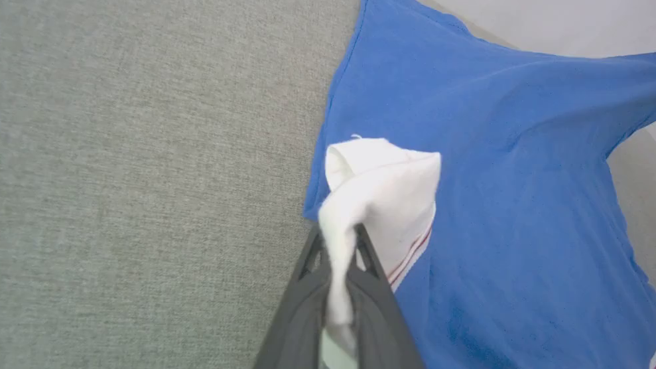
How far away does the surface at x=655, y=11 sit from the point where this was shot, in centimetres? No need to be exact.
50 cm.
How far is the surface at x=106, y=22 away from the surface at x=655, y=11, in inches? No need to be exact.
31 in.
